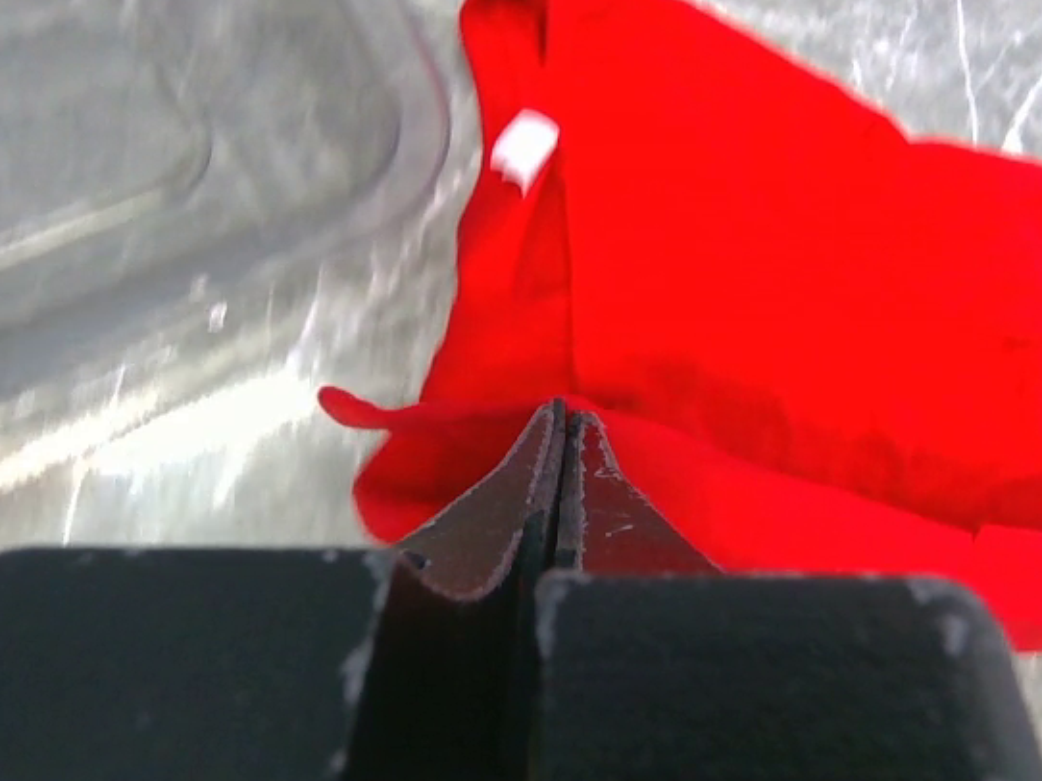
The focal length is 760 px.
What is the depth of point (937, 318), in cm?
36.4
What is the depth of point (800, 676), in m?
0.031
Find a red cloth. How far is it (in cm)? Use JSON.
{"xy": [869, 351], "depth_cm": 34.9}
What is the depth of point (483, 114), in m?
0.310
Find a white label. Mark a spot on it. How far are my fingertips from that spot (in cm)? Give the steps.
Where the fingertips would meet: pixel (571, 427), depth ≈ 14.9 cm
White label: pixel (523, 145), depth ≈ 29.0 cm
Forward = object depth − fingertip depth = 29.0 − 14.9 = 14.1 cm
Right of the fingertips ≈ -2.4 cm
Down from the fingertips ≈ -9.2 cm
Total distance = √(forward² + right² + down²) = √(14.1² + (-2.4)² + (-9.2)²) = 17.0 cm
